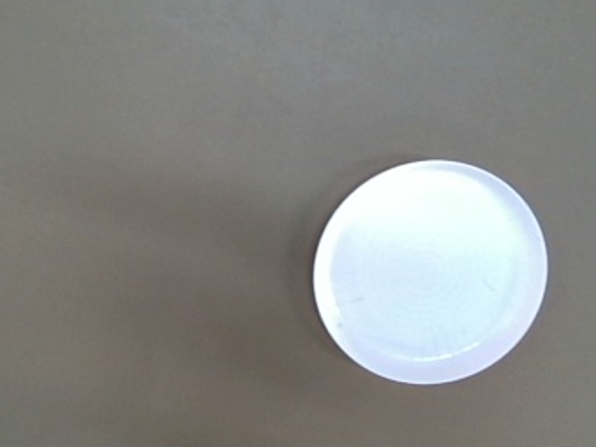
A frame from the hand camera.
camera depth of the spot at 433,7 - 52.9 centimetres
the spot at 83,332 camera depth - 56.9 centimetres
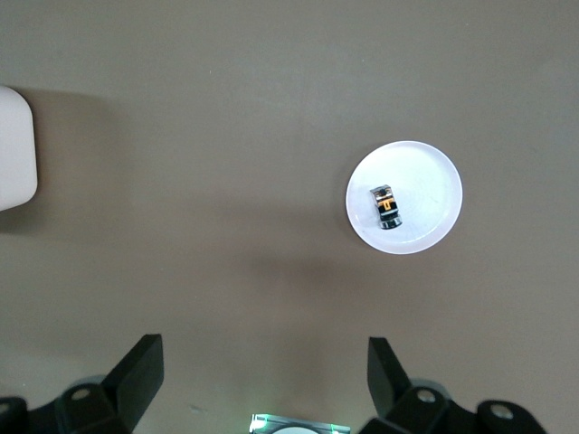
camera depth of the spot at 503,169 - 56.4 centimetres
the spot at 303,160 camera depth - 58.1 centimetres
